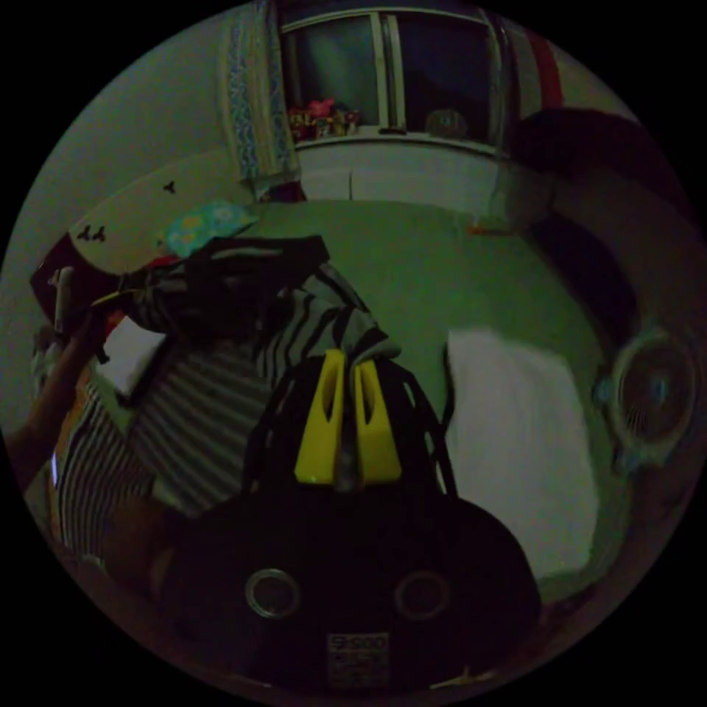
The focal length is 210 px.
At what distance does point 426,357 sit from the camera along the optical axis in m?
0.404

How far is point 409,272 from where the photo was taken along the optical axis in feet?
1.954

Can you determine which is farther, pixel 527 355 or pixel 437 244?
pixel 437 244

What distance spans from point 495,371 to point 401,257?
53.3 centimetres

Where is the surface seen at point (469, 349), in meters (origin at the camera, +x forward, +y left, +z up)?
(0.307, -0.184, 0.015)

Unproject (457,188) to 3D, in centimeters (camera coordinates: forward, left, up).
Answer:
(98.5, -66.4, 110.7)

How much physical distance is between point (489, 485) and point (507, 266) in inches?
30.89

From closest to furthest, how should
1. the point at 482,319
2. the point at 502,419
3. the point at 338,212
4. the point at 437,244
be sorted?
1. the point at 502,419
2. the point at 482,319
3. the point at 437,244
4. the point at 338,212

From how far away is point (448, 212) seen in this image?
40.37 inches

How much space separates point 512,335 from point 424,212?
0.981m

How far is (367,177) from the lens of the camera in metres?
1.105

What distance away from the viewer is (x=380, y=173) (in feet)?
3.496

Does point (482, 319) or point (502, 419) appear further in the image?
point (482, 319)

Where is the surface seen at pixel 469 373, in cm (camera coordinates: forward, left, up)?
(28.7, -17.2, -2.2)

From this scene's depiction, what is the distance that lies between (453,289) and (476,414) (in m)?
0.408

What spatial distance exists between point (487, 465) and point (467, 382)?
121 millimetres

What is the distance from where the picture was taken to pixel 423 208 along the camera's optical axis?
1.063 metres

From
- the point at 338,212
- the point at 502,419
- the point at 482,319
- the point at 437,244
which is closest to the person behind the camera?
the point at 502,419

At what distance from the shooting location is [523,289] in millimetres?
538

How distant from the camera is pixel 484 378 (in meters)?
0.274

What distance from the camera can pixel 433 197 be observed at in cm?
108.1

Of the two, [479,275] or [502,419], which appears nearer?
[502,419]

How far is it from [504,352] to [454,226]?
914mm
